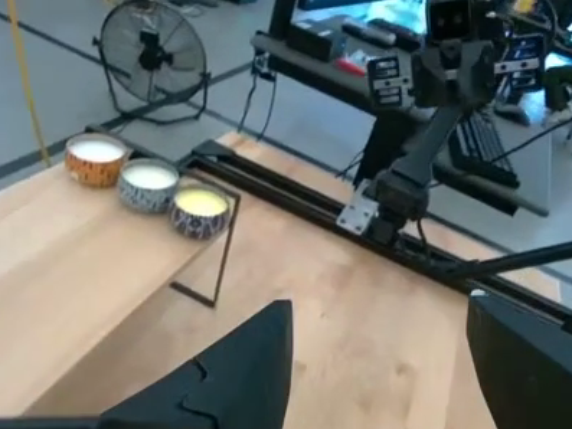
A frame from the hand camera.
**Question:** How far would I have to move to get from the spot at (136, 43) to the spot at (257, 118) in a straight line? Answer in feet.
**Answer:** 2.7 ft

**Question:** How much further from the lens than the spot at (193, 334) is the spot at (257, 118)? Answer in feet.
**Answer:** 8.3 ft

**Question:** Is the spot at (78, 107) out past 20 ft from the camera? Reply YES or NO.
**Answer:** NO

